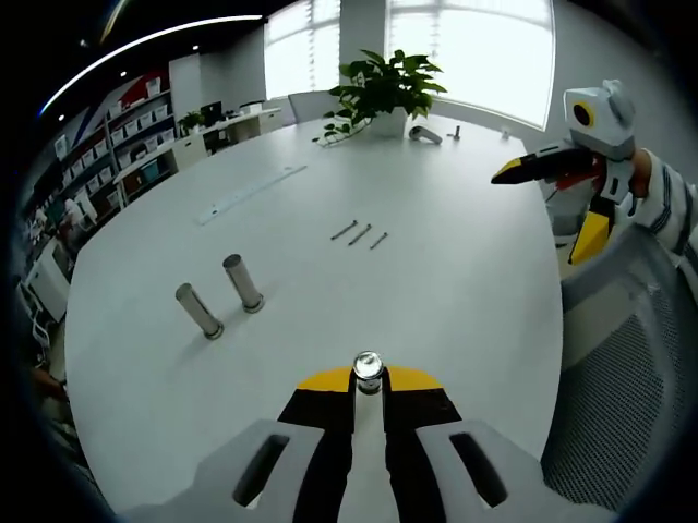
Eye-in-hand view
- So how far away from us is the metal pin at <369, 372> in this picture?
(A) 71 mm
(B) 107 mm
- (B) 107 mm
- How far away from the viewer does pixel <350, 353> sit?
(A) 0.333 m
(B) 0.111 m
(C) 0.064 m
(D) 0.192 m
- (D) 0.192 m
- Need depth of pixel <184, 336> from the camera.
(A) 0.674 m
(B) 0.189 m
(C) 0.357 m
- (B) 0.189 m
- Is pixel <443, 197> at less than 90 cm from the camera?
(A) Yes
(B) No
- (A) Yes
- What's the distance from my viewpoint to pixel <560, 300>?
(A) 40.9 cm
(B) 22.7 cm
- (B) 22.7 cm
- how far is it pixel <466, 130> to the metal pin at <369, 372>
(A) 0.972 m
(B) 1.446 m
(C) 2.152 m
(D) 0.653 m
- (B) 1.446 m
